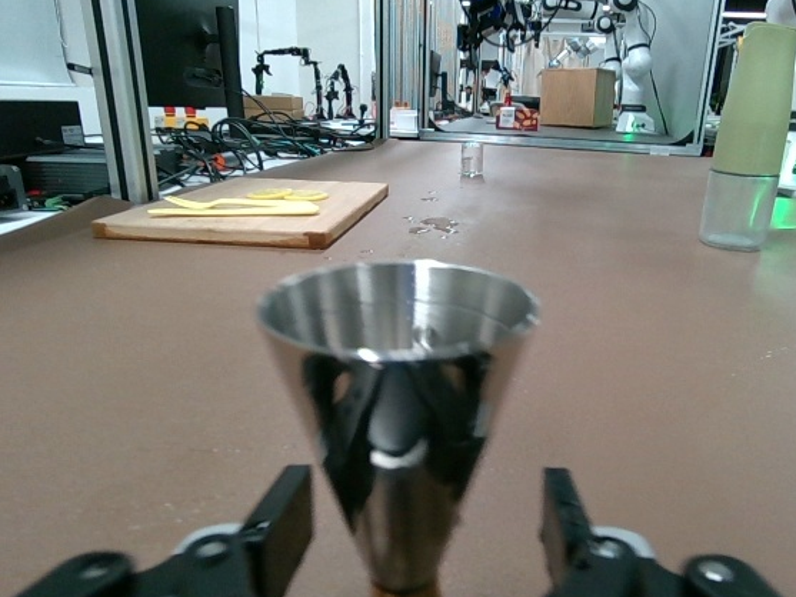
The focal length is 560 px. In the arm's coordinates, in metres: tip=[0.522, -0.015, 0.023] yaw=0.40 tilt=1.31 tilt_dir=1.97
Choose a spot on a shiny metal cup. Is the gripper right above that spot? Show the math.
Shiny metal cup: pixel (402, 432)
Going straight down, the gripper lands at: (427, 489)
Offset right in the image ≈ -0.002 m
Offset up in the image ≈ -0.036 m, ignoring height (the point only appears above the landing spot because of the viewpoint)
Image right, in the arm's axes = (cos(yaw), sin(yaw)) = (cos(0.40), sin(0.40)) = (0.921, 0.389)
Image up, in the arm's axes = (-sin(yaw), cos(yaw)) = (-0.389, 0.921)
Move = offset right × image right + offset up × image up = -0.002 × (0.921, 0.389) + (-0.036) × (-0.389, 0.921) = (0.012, -0.034) m
Goal = tip + move = (0.522, -0.015) + (0.012, -0.034) = (0.534, -0.049) m
Distance to move = √(0.012² + (-0.034)²) = 0.036 m
Lined up (within 0.02 m)? 0.036 ≥ 0.02, so no
